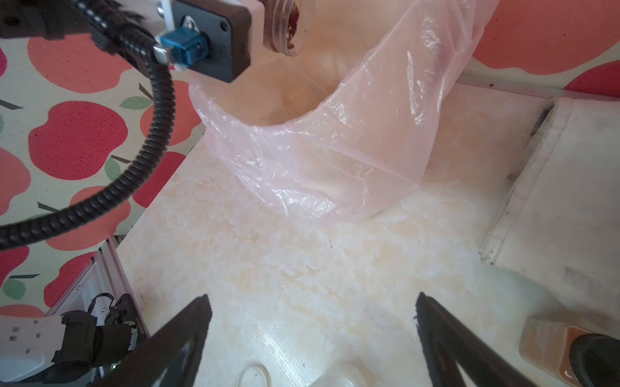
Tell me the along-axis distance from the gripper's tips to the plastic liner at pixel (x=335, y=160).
About 6.8 centimeters along the axis.

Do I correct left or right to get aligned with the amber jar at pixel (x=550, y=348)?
Right, I think.

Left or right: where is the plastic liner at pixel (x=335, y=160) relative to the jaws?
Easy: right.

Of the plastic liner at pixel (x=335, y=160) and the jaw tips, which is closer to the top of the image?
The plastic liner at pixel (x=335, y=160) is nearer the top of the image than the jaw tips.

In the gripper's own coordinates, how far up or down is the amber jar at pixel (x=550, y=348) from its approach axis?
Move the gripper 12.1 centimeters down.

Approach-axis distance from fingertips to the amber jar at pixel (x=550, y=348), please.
5.3 centimeters forward.

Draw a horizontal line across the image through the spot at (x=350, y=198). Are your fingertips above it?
No.

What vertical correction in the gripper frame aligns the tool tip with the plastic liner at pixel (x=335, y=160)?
It's 4.0 centimeters up.

